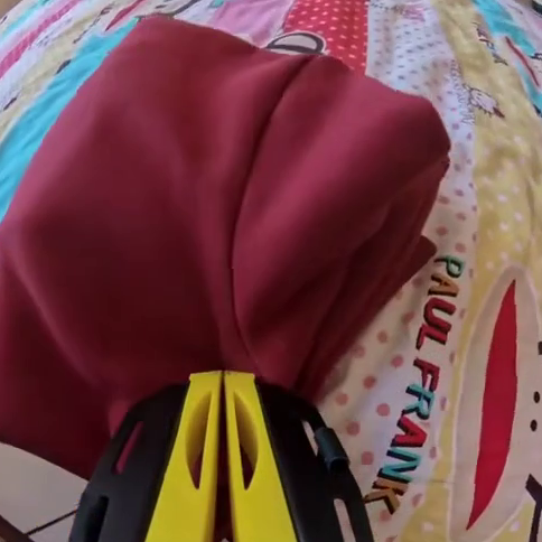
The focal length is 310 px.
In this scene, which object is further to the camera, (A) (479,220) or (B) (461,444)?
(A) (479,220)

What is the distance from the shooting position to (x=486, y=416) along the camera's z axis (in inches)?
6.61

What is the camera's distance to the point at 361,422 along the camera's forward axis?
0.556 ft

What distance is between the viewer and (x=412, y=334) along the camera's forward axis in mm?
190

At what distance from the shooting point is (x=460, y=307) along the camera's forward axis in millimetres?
200

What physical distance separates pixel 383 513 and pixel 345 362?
3.81 inches

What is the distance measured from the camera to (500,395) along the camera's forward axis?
0.175 metres

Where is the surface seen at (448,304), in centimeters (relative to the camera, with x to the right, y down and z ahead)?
(12.0, 1.4, 19.9)

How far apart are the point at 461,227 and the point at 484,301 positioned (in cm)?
5.8

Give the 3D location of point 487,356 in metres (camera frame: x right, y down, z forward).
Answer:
(0.151, 0.045, 0.187)

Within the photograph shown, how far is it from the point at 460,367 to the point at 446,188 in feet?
0.468

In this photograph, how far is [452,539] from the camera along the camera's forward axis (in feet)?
0.436

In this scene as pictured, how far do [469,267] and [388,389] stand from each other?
112 millimetres

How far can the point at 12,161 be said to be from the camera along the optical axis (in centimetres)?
32.3

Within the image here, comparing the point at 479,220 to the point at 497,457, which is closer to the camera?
the point at 497,457

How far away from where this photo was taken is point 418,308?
197 mm

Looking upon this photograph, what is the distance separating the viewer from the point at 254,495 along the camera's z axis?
61 mm

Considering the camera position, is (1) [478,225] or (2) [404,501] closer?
(2) [404,501]

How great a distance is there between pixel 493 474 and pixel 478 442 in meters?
0.025

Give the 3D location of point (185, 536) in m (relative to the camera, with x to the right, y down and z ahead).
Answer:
(-0.017, 0.054, 0.047)

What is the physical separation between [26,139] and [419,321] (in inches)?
19.12
